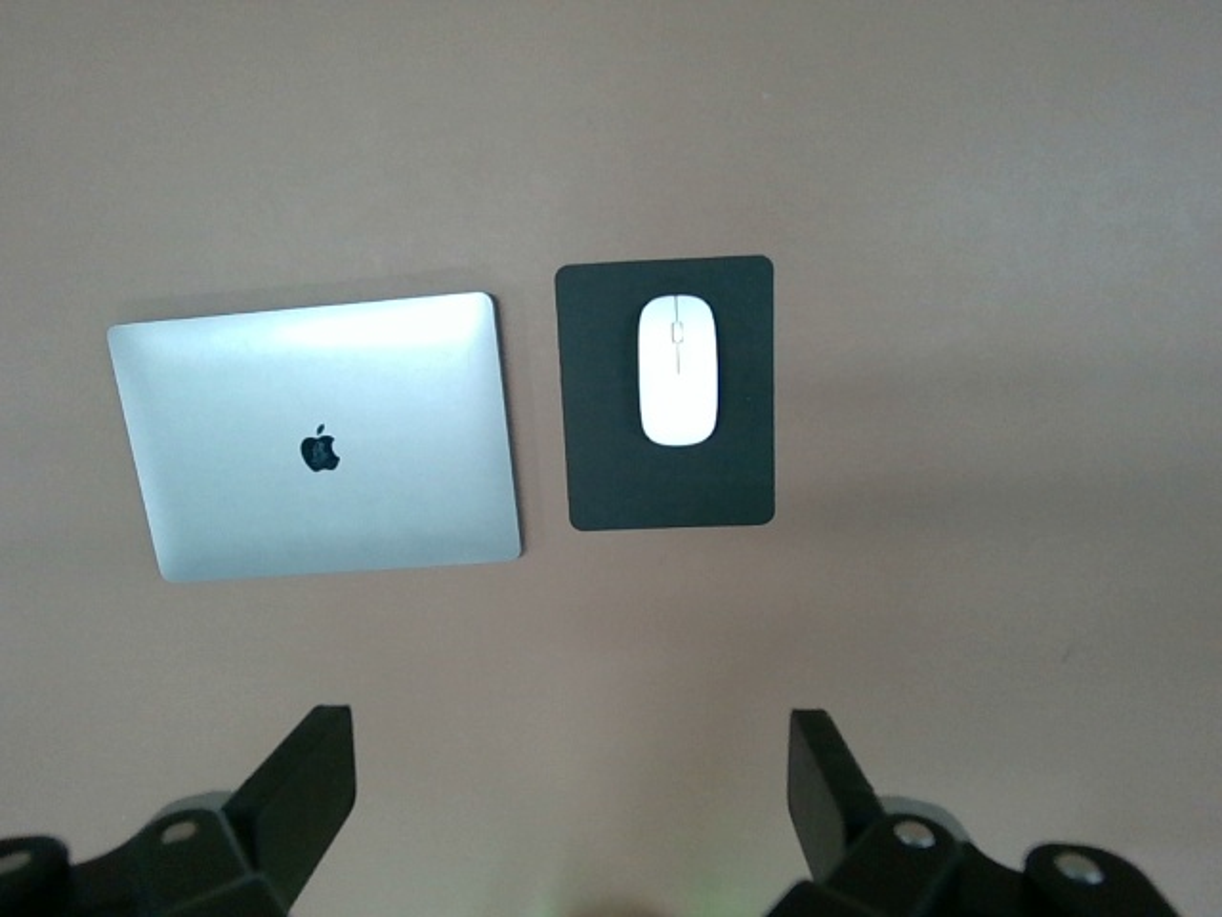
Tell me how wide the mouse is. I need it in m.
around 0.061 meters

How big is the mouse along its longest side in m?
around 0.114 meters

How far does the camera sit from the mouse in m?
around 0.563 meters

